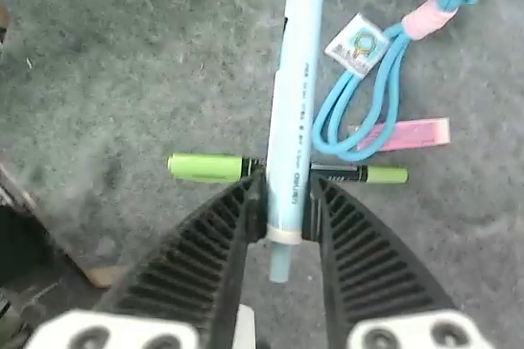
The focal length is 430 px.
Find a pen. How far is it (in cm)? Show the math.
Pixel: (302, 32)
Edge pixels: (275, 83), (314, 86)
Apparent size = sqrt((314 - 275)^2 + (86 - 83)^2) = 39 px
Physical size ≈ 1.2 cm
Distance = focal length * physical size / apparent size = 430 * 1.2 / 39 = 13.2 cm
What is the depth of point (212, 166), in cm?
24.3
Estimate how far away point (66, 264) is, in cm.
24.2
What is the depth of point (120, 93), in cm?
24.4
